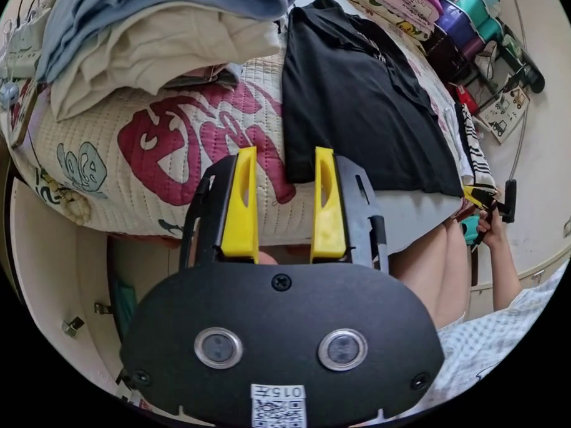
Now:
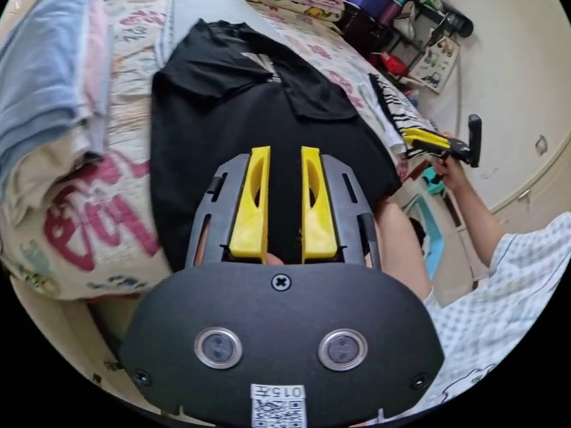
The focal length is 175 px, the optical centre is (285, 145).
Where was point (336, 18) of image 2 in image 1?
[424, 38]
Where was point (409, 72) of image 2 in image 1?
[479, 113]
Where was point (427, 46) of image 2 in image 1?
[502, 91]
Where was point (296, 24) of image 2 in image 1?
[391, 33]
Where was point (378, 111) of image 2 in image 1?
[457, 139]
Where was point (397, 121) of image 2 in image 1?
[472, 154]
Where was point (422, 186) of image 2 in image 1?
[458, 232]
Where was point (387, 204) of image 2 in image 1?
[453, 225]
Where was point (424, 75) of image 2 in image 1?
[492, 120]
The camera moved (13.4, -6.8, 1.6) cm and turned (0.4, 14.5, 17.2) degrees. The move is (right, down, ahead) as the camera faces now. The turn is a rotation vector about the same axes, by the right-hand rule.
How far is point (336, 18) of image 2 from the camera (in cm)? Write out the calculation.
Match in image 1: (424, 38)
Lens distortion: too large to triangulate
Depth: about 134.7 cm
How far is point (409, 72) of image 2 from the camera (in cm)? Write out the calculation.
Match in image 1: (479, 113)
Lens distortion: too large to triangulate
Depth: about 159.7 cm
